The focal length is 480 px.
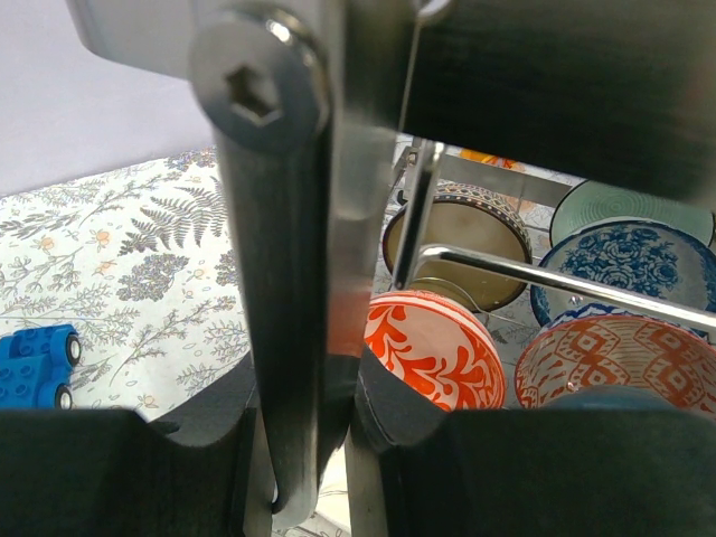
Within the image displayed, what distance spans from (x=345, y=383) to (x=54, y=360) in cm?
37.8

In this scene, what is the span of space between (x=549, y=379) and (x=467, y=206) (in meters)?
0.126

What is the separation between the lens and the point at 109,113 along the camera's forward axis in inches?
20.15

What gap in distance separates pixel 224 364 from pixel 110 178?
296 mm

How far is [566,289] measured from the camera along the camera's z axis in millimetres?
345

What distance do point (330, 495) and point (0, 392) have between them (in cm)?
25.7

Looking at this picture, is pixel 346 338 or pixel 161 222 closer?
pixel 346 338

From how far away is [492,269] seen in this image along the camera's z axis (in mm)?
353

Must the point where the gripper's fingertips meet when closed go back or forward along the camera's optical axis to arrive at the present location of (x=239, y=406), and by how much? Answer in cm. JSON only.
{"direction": "back", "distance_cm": 6.5}

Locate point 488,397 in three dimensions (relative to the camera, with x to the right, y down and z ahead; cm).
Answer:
(7.6, 7.6, 28.8)

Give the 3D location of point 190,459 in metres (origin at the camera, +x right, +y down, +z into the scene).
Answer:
(-0.016, 0.018, 0.044)

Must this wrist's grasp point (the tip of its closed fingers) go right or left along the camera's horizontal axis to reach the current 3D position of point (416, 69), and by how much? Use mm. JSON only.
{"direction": "right", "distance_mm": 20}

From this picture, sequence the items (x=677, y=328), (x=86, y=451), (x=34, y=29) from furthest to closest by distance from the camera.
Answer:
(x=34, y=29)
(x=677, y=328)
(x=86, y=451)

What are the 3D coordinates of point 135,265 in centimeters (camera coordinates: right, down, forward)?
(-22.3, -0.3, 46.5)

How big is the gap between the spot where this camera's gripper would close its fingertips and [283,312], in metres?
0.089

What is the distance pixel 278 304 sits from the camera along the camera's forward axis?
60 millimetres

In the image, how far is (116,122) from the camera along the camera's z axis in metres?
0.523

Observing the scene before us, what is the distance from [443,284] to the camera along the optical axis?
38.3 centimetres

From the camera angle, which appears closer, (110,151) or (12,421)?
(12,421)

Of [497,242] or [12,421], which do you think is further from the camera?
[497,242]

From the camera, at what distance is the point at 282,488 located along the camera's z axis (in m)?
0.099

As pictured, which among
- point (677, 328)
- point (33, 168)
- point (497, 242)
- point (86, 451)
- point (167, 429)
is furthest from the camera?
point (33, 168)

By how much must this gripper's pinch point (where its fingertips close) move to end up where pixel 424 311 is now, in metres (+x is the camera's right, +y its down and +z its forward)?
(0.053, 0.005, 0.143)

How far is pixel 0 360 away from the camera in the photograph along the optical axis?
361mm

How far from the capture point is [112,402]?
0.374m

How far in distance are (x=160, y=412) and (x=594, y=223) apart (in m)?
0.364

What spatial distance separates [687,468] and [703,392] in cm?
28.6
